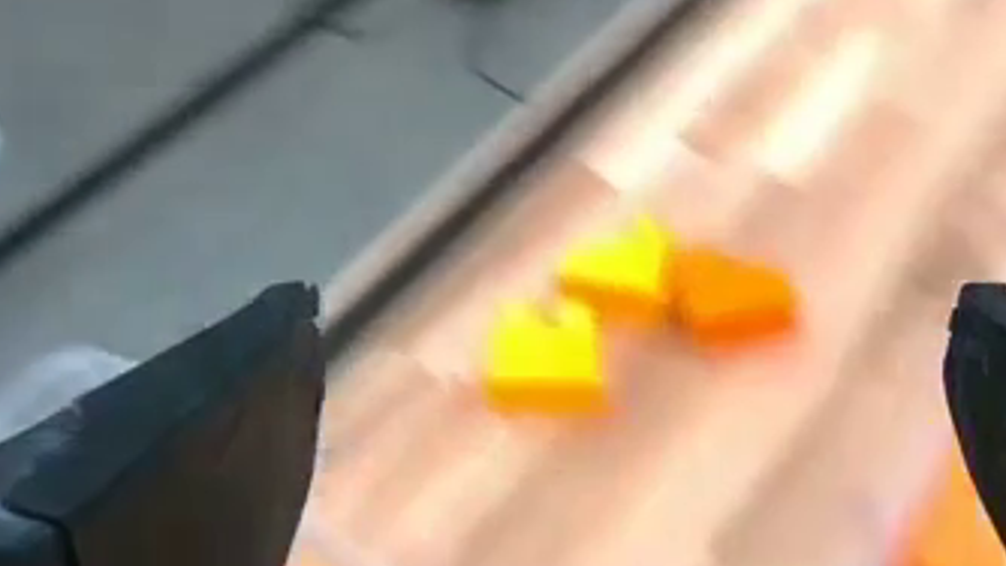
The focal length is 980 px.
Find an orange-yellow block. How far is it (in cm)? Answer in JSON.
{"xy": [546, 377], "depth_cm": 52.8}
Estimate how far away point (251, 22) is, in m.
2.03
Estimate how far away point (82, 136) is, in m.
1.87
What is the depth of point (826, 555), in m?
0.49
